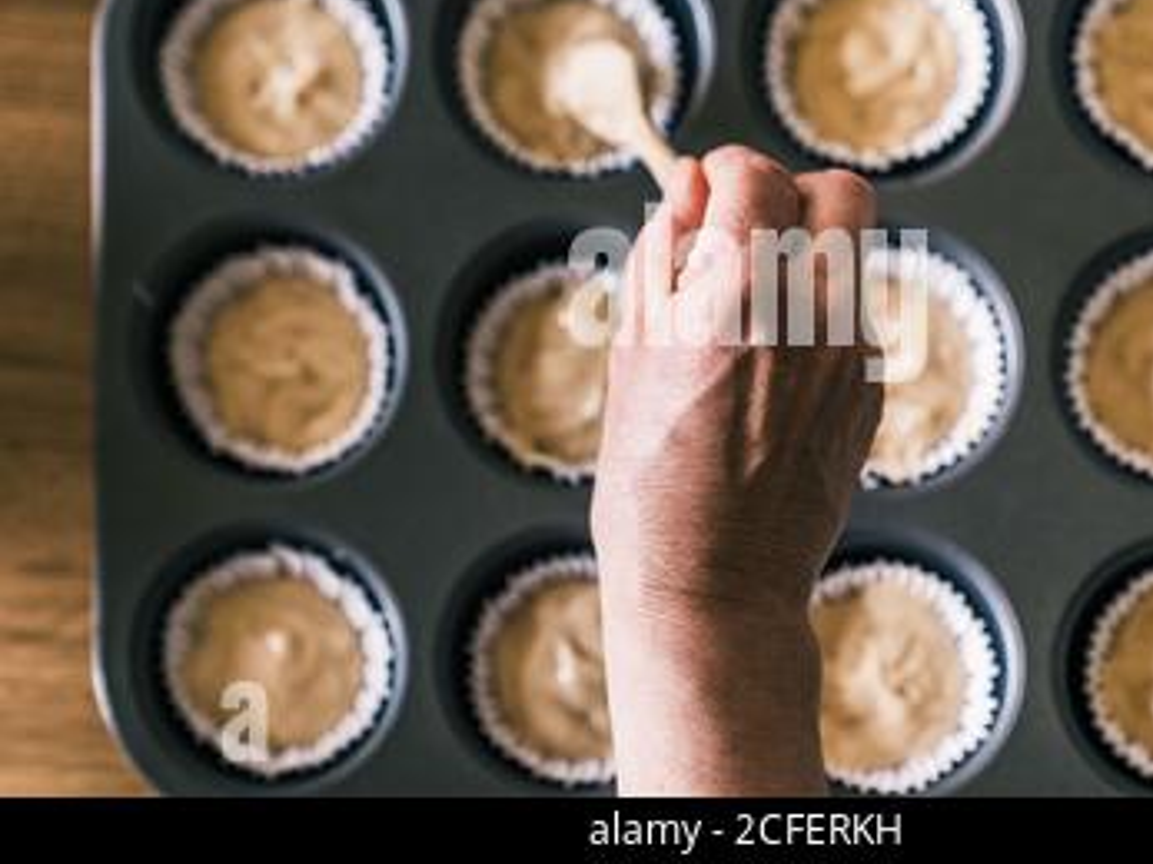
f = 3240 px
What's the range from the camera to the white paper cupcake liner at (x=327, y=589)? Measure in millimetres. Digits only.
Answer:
906
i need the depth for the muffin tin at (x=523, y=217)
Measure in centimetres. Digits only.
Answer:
89
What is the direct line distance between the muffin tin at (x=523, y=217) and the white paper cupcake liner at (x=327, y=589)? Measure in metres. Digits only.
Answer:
0.12
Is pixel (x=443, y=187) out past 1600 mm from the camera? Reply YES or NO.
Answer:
NO.
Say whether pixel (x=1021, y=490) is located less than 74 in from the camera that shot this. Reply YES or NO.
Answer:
YES.
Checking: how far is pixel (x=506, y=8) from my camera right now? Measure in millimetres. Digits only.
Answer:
918
